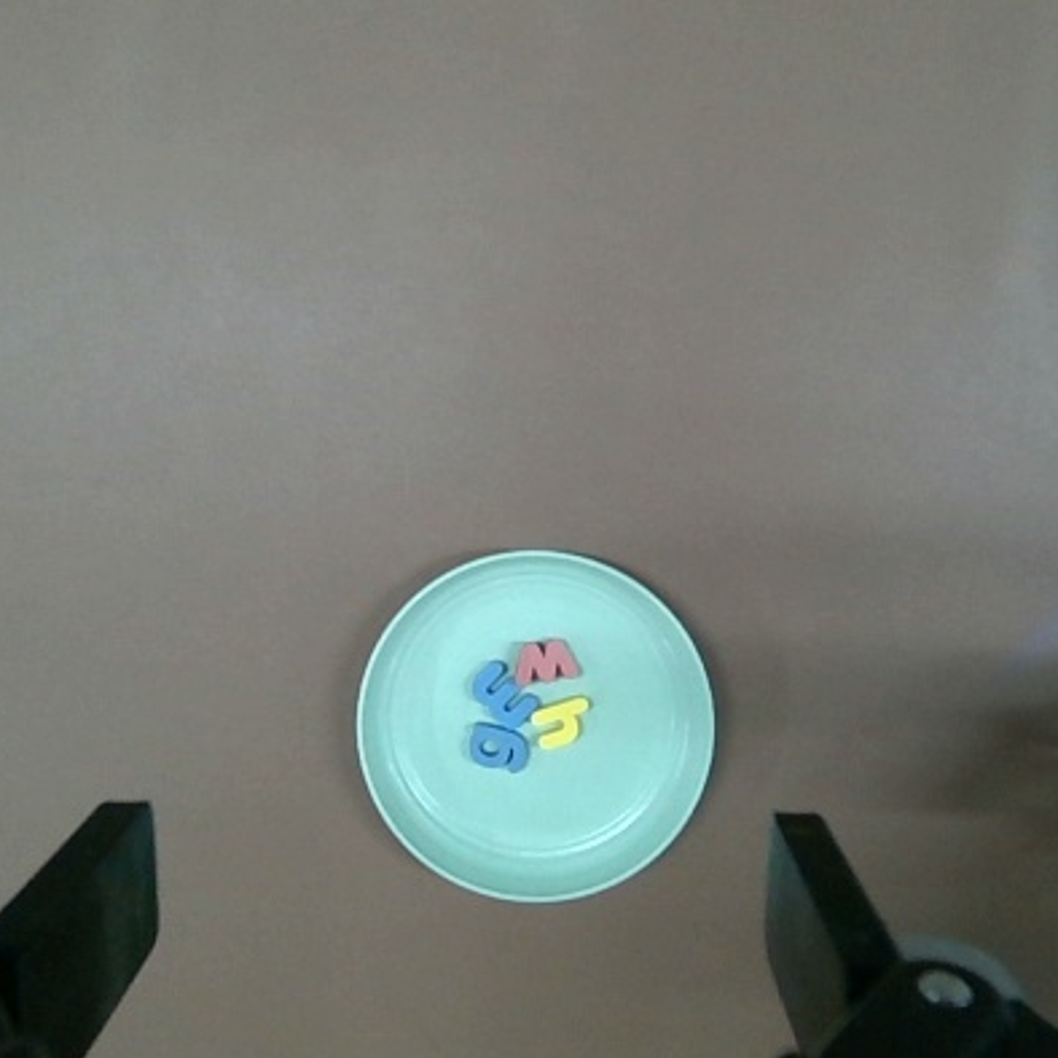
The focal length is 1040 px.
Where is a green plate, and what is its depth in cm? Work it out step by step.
Location: (589, 820)
Edge pixels: (355, 727), (715, 727)
Size in pixels = 715 - 355 = 360 px
Real size ≈ 20.1 cm
Depth = focal length × real size / size in pixels = 1040 × 20.1 / 360 = 58.1 cm
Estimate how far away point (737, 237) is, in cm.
59.5
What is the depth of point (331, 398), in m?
0.600
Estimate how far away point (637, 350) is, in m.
0.597
